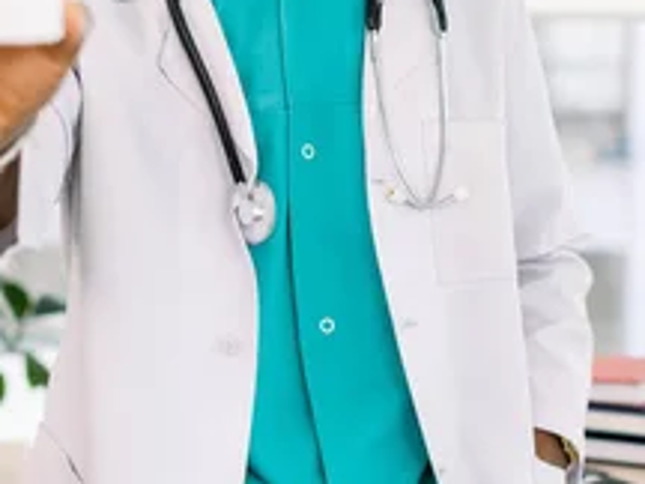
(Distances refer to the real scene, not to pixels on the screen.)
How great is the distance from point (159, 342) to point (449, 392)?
0.76 ft

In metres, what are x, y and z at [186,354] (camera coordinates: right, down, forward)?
(-0.10, 0.08, 1.51)

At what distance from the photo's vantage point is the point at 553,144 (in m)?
1.73

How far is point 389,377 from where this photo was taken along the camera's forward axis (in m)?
1.58

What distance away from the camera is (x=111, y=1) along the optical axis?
1.55m

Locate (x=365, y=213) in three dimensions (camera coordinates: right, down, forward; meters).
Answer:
(0.03, -0.02, 1.58)

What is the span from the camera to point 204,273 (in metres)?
1.52

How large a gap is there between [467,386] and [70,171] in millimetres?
356

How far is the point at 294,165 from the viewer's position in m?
1.57

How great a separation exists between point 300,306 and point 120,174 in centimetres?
17

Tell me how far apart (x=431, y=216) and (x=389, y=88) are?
0.35 feet

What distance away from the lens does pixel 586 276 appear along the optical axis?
181 cm

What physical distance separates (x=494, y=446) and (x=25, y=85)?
56cm

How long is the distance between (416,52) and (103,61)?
0.25m

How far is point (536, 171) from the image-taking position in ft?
5.65

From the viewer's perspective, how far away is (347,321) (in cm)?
157

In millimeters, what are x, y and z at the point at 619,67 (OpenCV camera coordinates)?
(544, -320, 3710)

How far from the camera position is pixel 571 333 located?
177 centimetres
